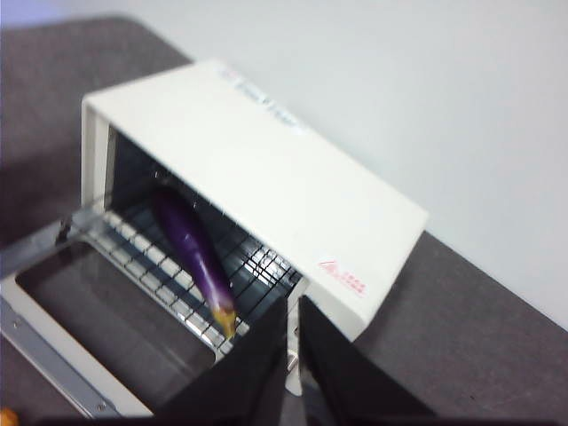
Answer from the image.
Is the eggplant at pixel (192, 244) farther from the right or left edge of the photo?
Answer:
right
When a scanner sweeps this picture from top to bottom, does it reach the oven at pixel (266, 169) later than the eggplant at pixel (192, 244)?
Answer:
no
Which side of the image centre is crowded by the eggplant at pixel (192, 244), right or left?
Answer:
left
